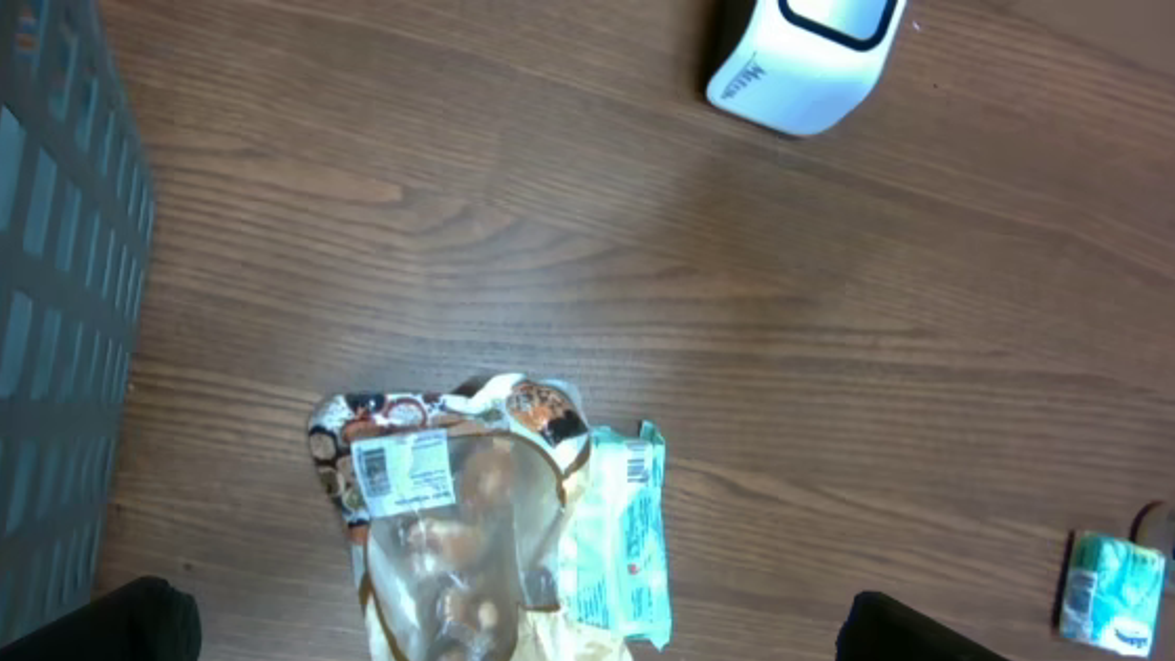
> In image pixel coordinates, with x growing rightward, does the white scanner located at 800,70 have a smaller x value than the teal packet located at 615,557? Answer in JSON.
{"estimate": "no"}
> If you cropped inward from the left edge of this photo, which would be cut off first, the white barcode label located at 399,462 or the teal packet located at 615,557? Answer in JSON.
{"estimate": "the white barcode label"}
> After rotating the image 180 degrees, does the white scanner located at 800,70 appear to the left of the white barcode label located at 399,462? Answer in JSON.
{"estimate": "yes"}
